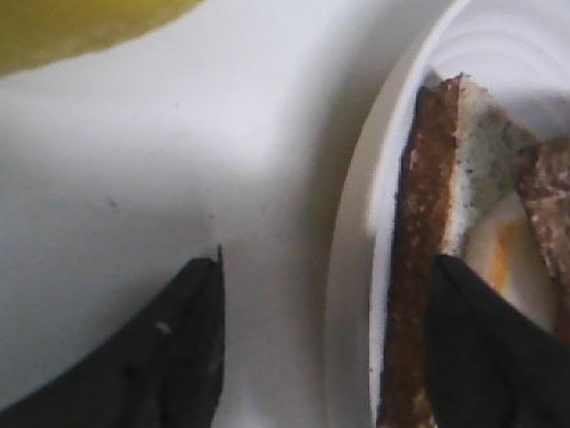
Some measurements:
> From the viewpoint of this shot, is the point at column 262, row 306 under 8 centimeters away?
no
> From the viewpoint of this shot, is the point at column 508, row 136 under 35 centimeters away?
yes
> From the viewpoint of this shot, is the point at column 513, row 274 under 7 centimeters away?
no
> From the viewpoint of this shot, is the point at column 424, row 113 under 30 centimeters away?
yes
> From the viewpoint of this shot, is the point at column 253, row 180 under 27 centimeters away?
yes
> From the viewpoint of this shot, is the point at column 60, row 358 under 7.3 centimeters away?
no
